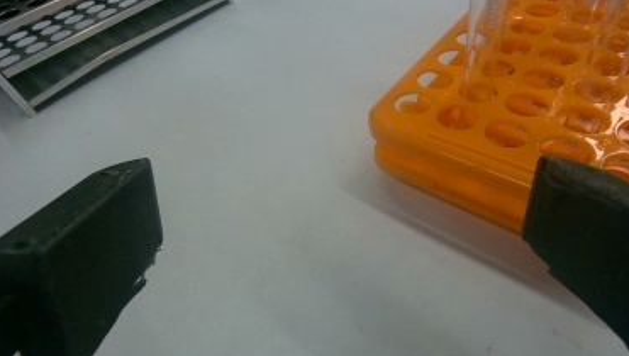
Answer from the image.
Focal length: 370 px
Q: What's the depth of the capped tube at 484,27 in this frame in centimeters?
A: 14.8
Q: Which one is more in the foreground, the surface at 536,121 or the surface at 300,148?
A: surface at 536,121
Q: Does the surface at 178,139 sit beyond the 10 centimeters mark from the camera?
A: yes
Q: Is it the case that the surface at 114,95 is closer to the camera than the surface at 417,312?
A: no
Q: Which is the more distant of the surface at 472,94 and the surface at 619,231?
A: surface at 472,94
